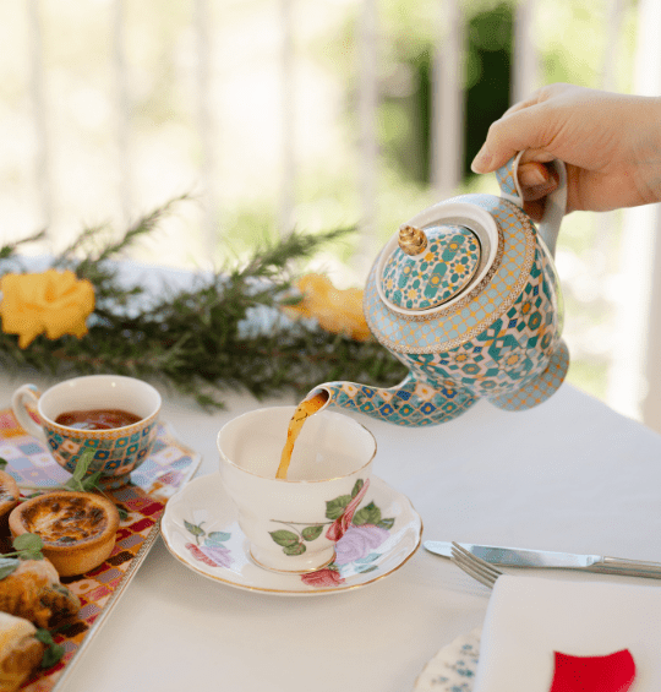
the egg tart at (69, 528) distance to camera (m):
0.607
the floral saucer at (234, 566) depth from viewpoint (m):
0.609
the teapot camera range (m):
0.597
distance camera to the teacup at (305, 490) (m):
0.580
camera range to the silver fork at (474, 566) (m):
0.608
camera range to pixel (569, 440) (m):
0.783
